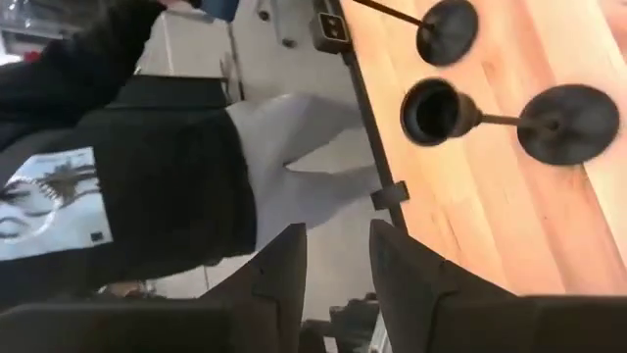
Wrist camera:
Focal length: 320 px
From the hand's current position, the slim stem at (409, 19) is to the right.
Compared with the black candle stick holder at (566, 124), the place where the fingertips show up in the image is lower.
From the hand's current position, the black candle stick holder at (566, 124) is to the right.
